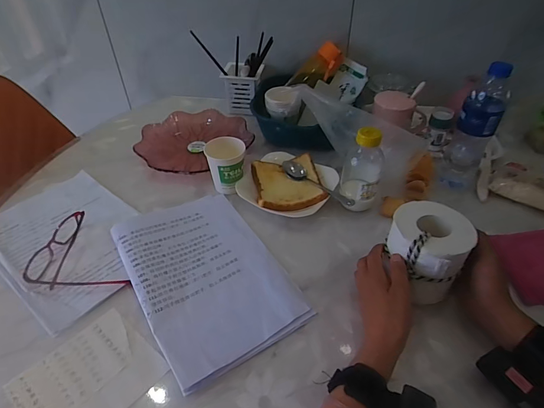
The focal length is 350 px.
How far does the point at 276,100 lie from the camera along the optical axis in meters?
0.677

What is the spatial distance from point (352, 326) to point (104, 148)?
1.996ft

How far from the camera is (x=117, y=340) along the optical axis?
0.437 m

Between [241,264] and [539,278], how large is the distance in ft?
1.380

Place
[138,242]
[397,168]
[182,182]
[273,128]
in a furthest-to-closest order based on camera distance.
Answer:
[273,128], [182,182], [397,168], [138,242]

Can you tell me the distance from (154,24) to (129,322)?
71.8cm

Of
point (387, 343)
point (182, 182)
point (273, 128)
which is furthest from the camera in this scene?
point (273, 128)

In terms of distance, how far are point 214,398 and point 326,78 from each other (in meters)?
0.652

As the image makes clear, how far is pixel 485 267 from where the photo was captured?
0.424 metres

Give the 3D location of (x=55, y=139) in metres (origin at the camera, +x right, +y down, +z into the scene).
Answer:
(-0.486, -0.144, 0.780)

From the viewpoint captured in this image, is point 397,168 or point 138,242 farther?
point 397,168

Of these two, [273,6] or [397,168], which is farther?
[273,6]

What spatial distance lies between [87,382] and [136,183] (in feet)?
1.194

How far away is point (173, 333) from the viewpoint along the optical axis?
0.435m

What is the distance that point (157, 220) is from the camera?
57.5cm

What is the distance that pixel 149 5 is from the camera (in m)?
0.820

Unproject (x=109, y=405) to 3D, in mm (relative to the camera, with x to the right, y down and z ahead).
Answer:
(-180, 224, 386)

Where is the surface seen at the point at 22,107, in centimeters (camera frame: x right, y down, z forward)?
(-53.5, -20.6, 74.5)

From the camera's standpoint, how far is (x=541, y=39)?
2.161 ft

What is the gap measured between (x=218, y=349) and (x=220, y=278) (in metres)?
0.110

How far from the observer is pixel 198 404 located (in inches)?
15.20

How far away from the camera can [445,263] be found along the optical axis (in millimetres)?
405

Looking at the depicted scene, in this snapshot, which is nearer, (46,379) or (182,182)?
(46,379)
